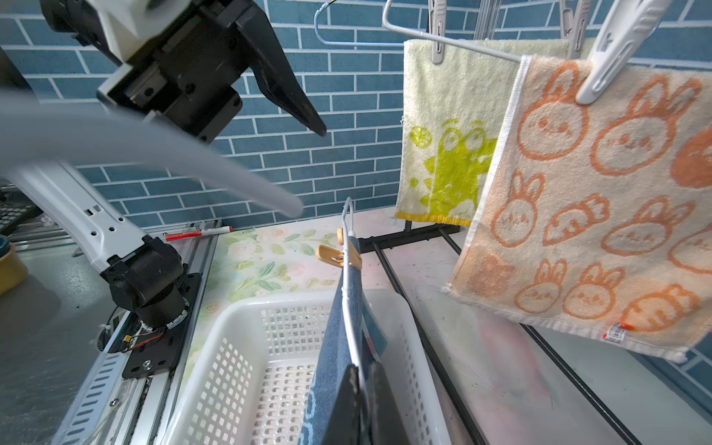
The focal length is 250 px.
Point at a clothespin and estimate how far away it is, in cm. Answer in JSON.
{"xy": [631, 22], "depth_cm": 14.8}
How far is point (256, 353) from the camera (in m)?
0.383
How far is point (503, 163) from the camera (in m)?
0.216
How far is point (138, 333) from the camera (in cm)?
42.6
